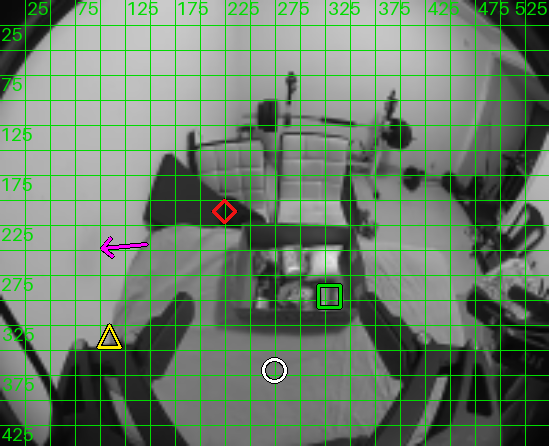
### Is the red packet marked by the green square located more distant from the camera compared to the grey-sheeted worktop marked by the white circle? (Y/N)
Y

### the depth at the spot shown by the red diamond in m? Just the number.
1.113

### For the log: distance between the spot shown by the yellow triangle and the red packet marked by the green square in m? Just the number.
0.695

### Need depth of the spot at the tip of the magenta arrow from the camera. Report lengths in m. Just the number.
0.470

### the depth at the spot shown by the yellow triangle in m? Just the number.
0.450

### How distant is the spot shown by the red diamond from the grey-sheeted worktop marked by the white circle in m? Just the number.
0.849

